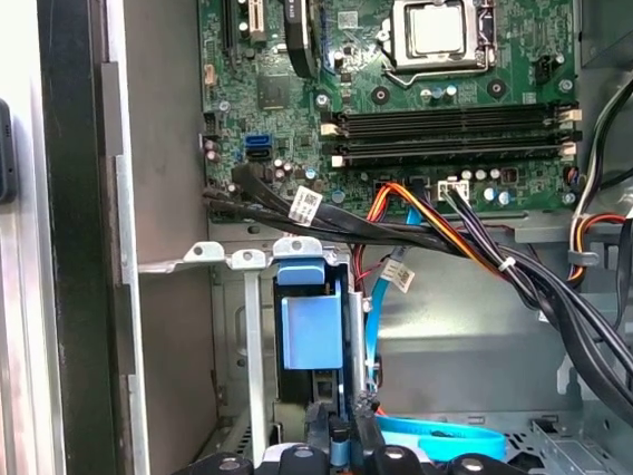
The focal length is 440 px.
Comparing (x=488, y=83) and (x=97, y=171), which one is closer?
(x=97, y=171)

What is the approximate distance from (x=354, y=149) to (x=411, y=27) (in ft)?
0.29

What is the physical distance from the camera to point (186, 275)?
26.9 cm

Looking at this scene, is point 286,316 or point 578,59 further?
point 578,59

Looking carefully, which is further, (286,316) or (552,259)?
(552,259)

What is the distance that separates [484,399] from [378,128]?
20.4cm

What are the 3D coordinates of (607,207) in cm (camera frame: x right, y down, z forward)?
(19.5, -2.0, 29.3)

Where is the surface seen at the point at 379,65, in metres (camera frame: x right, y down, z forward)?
(0.042, -0.114, 0.295)

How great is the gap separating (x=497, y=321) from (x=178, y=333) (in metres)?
0.21

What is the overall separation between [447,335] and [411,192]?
114 millimetres

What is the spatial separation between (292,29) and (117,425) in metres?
0.20

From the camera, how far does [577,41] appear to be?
294mm

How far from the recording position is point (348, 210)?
29.6 centimetres

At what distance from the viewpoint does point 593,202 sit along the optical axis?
11.51 inches

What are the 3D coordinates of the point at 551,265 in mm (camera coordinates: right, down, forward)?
(159, 19, 298)

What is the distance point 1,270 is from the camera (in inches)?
13.03

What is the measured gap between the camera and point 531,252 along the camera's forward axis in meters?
0.30

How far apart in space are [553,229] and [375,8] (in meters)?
0.19

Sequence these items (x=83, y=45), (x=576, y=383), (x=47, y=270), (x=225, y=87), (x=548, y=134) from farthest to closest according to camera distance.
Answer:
(x=47, y=270)
(x=225, y=87)
(x=548, y=134)
(x=576, y=383)
(x=83, y=45)

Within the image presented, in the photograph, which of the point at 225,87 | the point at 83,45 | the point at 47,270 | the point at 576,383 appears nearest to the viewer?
the point at 83,45

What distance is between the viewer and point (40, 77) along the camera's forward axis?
147 mm

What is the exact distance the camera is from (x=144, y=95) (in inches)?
8.41

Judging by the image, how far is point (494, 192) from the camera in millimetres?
285
